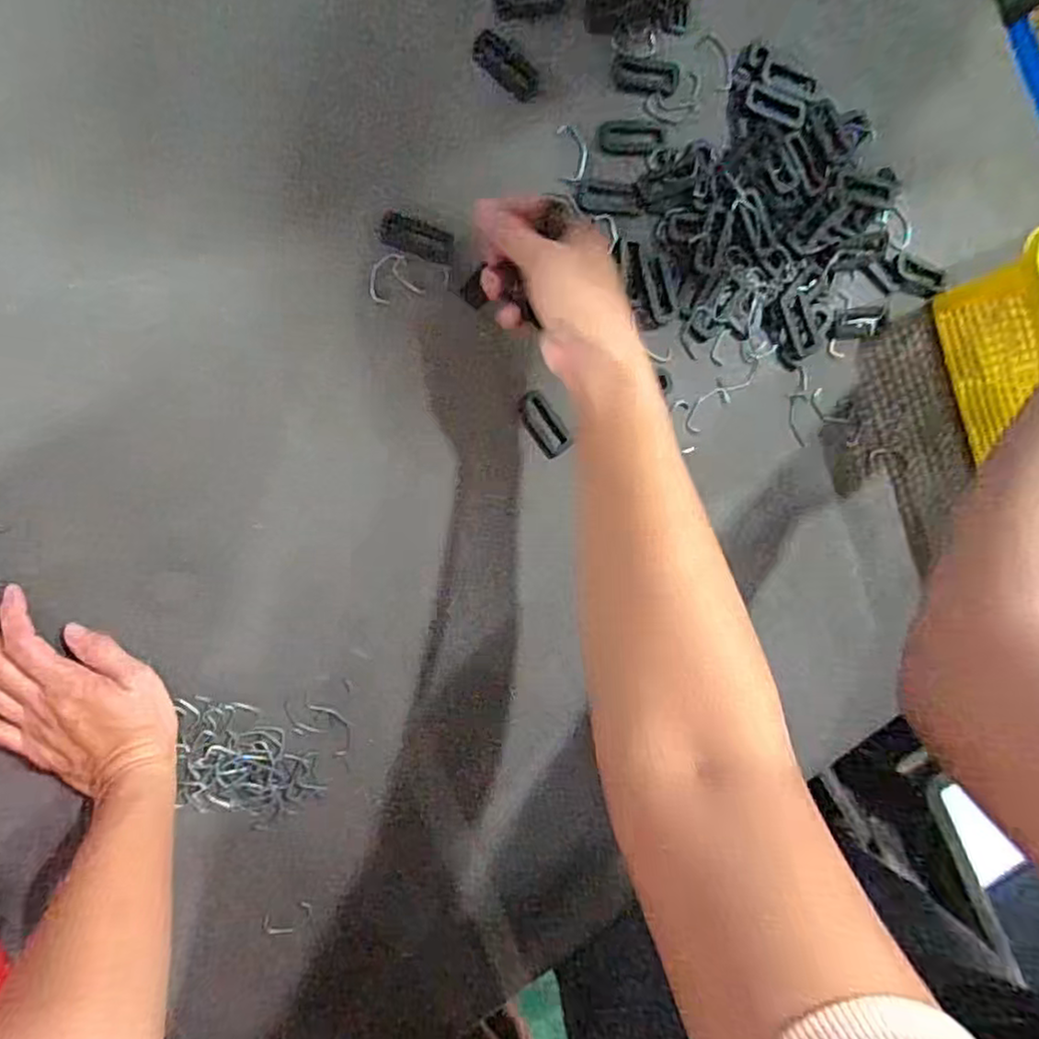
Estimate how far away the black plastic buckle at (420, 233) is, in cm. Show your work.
Endpoints: (378, 225), (455, 251)
Physical size ≈ 5.4 cm
Apparent size = √((455 − 378)² + (251 − 225)²) = 81 px
Focal length ≈ 660 px
Depth = focal length × physical size ÷ apparent size = 660 × 5.4 ÷ 81 = 44.0 cm
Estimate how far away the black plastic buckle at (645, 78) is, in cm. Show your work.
Endpoints: (610, 71), (680, 77)
Physical size ≈ 4.9 cm
Apparent size = √((680 − 610)² + (77 − 71)²) = 70 px
Depth = focal length × physical size ÷ apparent size = 660 × 4.9 ÷ 70 = 46.2 cm
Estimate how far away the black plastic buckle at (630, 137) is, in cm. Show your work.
Endpoints: (595, 136), (665, 136)
Physical size ≈ 4.9 cm
Apparent size = 665 − 595 = 70 px
Depth = focal length × physical size ÷ apparent size = 660 × 4.9 ÷ 70 = 46.2 cm
